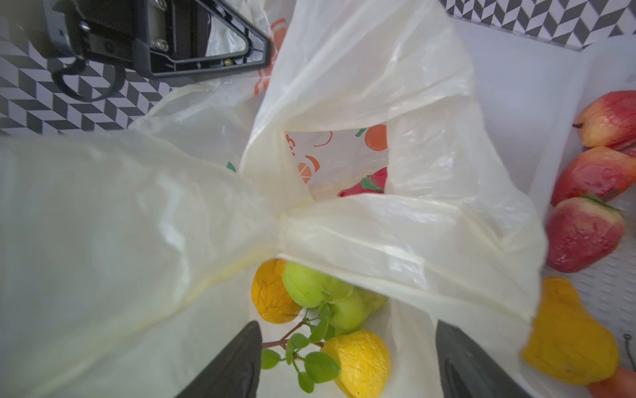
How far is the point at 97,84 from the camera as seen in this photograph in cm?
43.9

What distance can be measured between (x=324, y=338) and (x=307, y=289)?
0.235 feet

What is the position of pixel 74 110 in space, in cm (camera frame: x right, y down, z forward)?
(-52.3, -18.0, 44.7)

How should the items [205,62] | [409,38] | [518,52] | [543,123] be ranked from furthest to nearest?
[518,52] > [543,123] > [205,62] > [409,38]

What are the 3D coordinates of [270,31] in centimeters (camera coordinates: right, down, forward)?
(-3.6, -9.2, 12.4)

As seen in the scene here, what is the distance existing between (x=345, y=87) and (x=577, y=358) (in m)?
0.253

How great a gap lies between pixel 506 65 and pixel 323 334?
0.534m

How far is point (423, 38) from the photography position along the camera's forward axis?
8.2cm

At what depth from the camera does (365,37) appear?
0.083 m

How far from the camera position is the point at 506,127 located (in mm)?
348

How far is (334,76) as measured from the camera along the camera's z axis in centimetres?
8.9

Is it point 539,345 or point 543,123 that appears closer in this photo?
point 539,345

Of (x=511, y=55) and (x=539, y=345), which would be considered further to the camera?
(x=511, y=55)

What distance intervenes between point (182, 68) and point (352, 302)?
0.737ft

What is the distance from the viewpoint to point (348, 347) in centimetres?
20.8

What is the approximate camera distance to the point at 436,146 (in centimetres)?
10.6

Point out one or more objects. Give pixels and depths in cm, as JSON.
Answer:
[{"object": "yellow lemon", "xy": [361, 362], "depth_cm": 20.0}]

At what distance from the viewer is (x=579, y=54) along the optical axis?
387 millimetres
